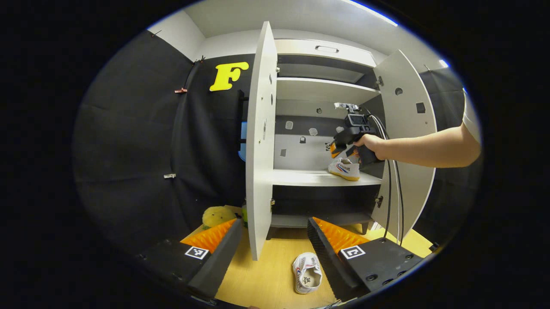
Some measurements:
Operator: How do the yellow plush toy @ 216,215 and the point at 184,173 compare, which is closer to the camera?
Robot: the yellow plush toy @ 216,215
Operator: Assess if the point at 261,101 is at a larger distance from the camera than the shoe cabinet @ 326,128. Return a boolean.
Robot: false
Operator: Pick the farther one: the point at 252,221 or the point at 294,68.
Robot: the point at 294,68
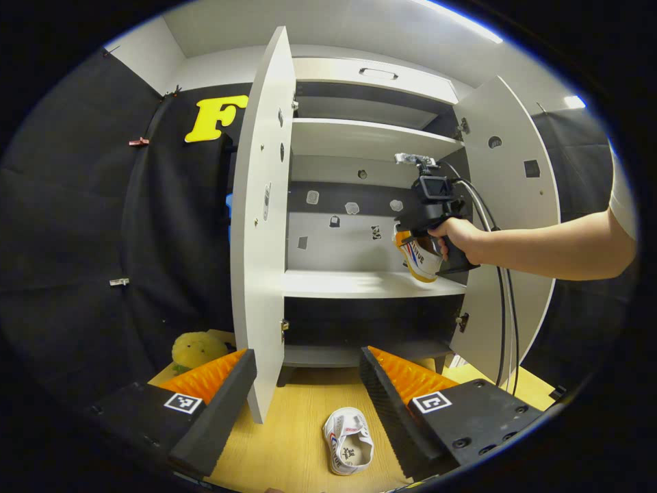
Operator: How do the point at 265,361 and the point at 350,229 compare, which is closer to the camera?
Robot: the point at 265,361
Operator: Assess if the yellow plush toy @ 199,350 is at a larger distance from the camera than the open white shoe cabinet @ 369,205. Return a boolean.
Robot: false
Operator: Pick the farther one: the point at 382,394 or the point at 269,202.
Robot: the point at 269,202
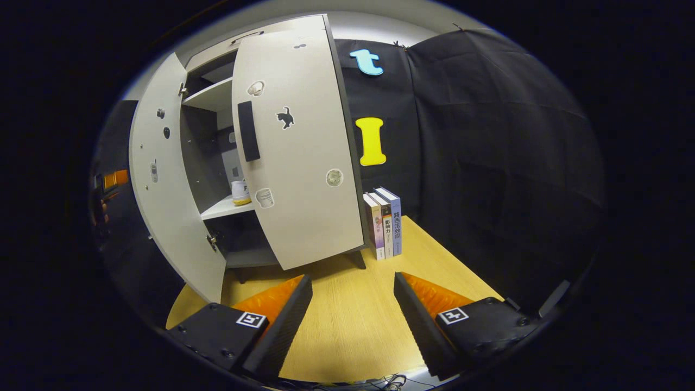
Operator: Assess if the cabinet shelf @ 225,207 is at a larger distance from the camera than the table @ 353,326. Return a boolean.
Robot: true
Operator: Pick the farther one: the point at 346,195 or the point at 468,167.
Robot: the point at 468,167
